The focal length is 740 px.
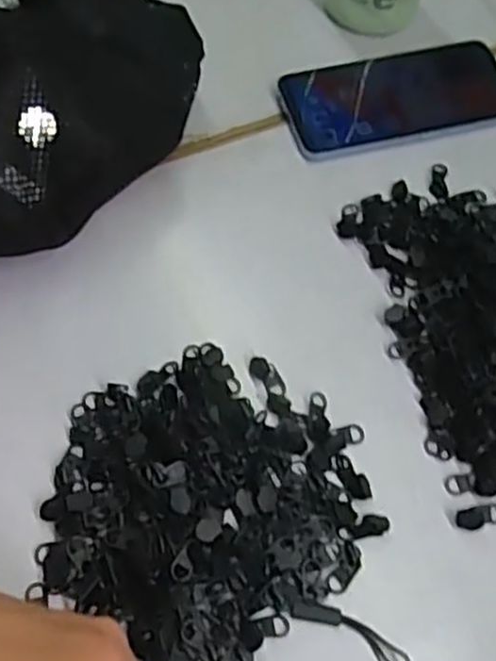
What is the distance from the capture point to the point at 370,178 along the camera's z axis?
485 millimetres

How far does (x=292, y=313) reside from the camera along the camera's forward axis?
44.2 cm

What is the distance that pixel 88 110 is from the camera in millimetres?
405

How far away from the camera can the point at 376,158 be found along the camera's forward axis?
1.614ft

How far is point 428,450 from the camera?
16.37 inches

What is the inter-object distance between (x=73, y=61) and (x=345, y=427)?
0.258m

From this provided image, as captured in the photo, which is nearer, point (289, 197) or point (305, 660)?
point (305, 660)

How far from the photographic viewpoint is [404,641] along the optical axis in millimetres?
370

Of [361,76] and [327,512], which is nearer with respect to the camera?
[327,512]

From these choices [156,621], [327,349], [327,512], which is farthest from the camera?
[327,349]

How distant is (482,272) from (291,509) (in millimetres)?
179

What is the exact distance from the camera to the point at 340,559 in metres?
0.382

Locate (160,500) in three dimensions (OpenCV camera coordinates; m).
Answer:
(-0.044, 0.084, 0.374)

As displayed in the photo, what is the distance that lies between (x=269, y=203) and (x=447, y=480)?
196 millimetres

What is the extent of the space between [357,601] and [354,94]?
1.052ft

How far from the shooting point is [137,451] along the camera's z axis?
0.386m

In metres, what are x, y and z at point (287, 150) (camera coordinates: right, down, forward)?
(0.026, -0.121, 0.491)

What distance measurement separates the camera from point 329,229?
1.537 ft

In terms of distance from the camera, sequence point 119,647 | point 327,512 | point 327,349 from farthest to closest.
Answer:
point 327,349, point 327,512, point 119,647

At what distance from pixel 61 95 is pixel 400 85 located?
24.6 centimetres

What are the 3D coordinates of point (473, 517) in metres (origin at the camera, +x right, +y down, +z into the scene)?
(0.117, 0.096, 0.400)

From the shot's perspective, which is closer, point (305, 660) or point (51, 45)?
point (305, 660)

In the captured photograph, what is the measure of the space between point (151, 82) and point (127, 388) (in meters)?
0.178
